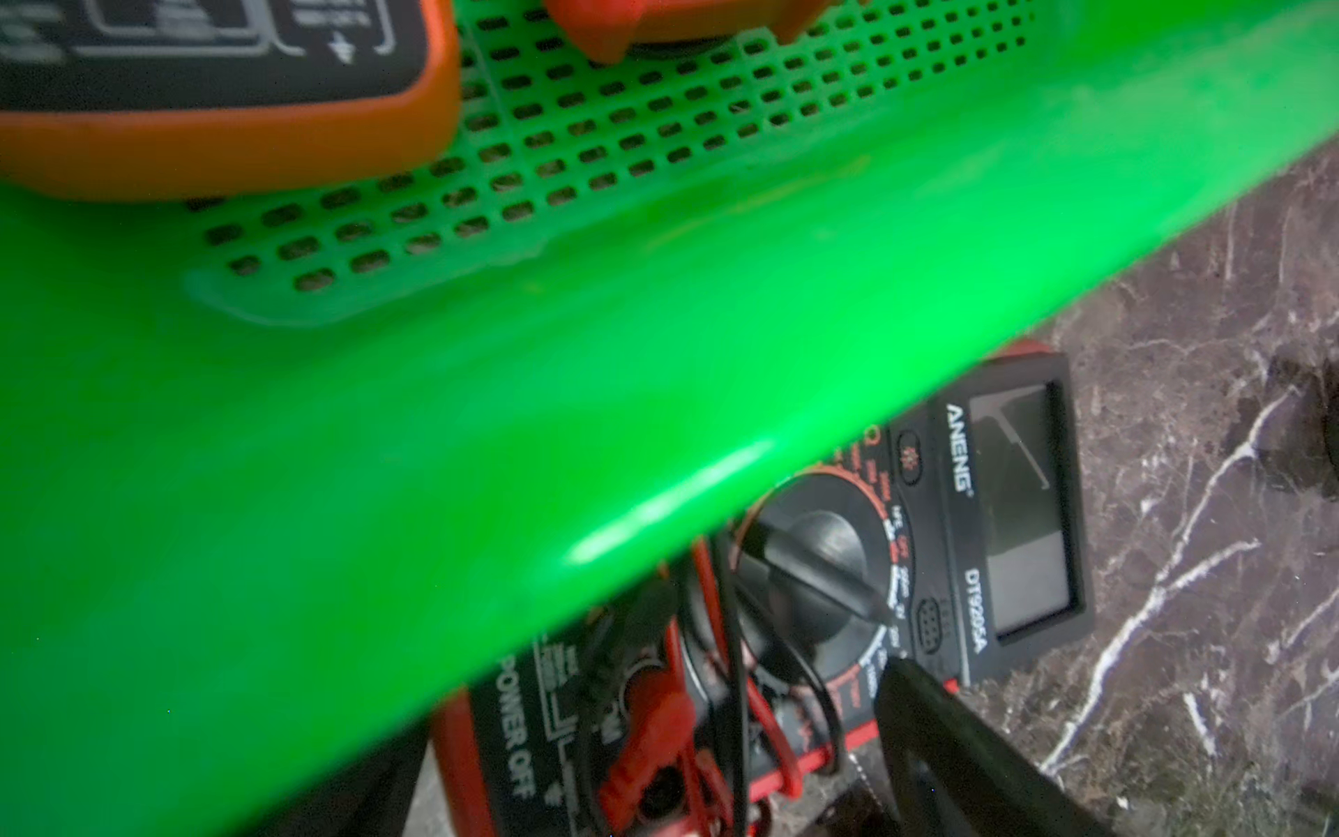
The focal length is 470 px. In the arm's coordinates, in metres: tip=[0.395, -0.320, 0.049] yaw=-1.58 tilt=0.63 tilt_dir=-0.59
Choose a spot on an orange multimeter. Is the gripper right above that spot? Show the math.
Orange multimeter: at (160, 100)
Going straight down, the gripper lands at: (619, 637)
Error right in the image ≈ -0.077 m
Error up in the image ≈ 0.091 m
Image right, in the arm's axes = (cos(yaw), sin(yaw)) = (cos(-1.58), sin(-1.58)) = (-0.009, -1.000)
Image up, in the arm's axes = (-sin(yaw), cos(yaw)) = (1.000, -0.009)
Move = error right × image right + error up × image up = -0.077 × (-0.009, -1.000) + 0.091 × (1.000, -0.009) = (0.092, 0.076) m
New position = tip + move = (0.395, -0.320) + (0.092, 0.076) = (0.487, -0.244) m
Length of the move = √(0.092² + 0.076²) = 0.119 m
Lined up (within 0.02 m)? 0.119 ≥ 0.02, so no
